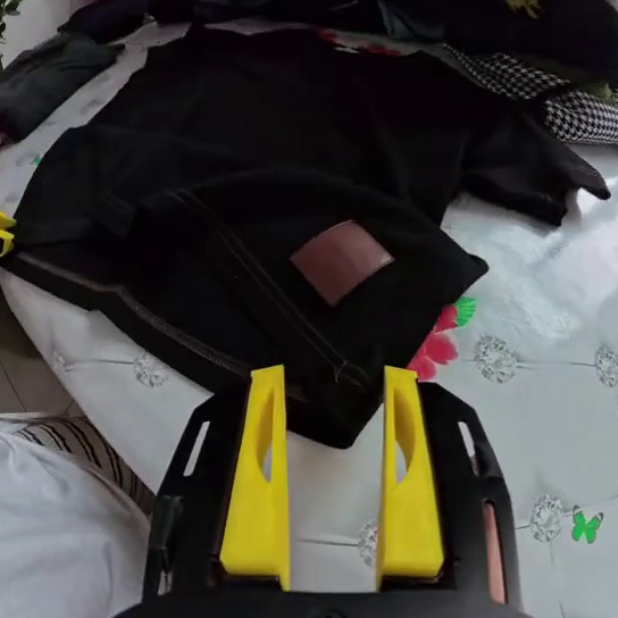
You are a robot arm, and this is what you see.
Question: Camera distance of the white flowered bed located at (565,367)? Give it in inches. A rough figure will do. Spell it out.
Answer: Eight inches.

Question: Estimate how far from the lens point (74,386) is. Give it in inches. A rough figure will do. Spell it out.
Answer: Nine inches.

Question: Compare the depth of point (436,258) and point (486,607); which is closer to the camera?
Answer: Point (486,607).

